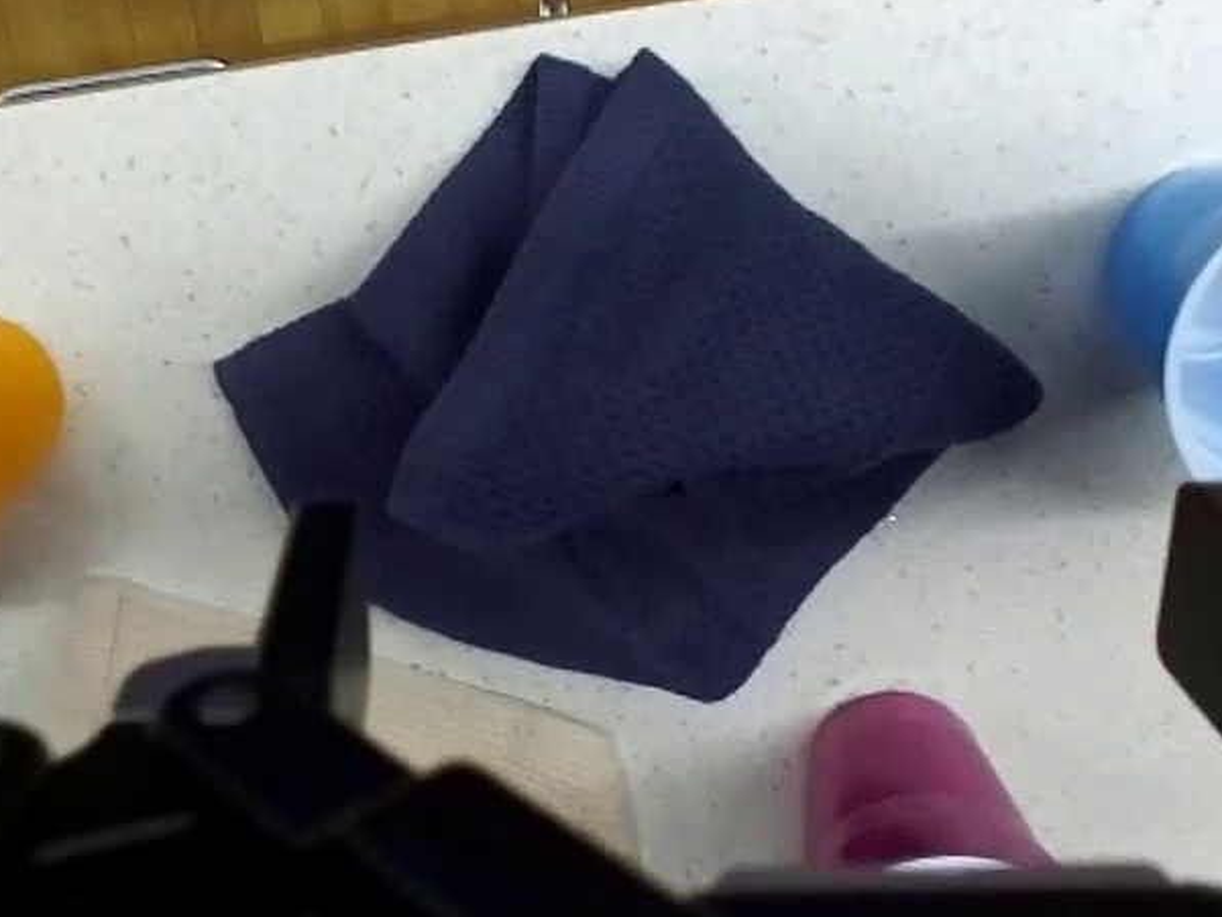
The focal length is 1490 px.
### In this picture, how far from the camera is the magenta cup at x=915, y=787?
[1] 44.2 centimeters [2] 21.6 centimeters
1

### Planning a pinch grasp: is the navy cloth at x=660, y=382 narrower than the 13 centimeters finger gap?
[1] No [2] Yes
1

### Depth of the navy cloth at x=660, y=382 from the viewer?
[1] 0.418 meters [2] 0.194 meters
1

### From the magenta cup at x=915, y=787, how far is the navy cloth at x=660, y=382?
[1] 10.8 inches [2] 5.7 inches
2

